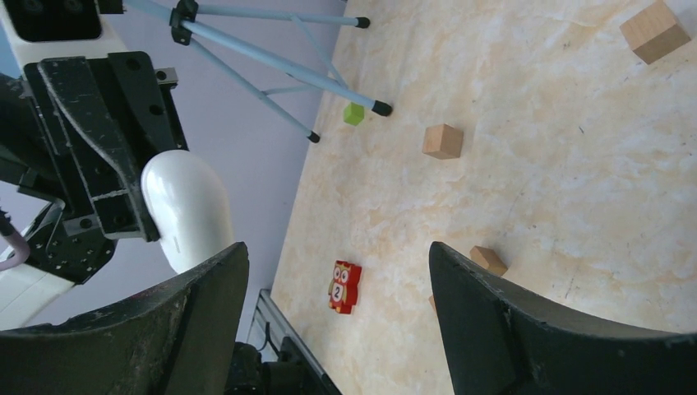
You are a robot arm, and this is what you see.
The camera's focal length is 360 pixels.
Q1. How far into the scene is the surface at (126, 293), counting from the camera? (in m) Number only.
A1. 0.701

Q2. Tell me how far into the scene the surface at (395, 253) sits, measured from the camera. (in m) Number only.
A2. 0.448

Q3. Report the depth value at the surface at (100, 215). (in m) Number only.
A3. 0.194

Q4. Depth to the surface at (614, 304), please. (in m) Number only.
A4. 0.237

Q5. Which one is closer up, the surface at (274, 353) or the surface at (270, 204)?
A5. surface at (274, 353)

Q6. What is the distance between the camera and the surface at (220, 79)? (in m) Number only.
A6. 0.723

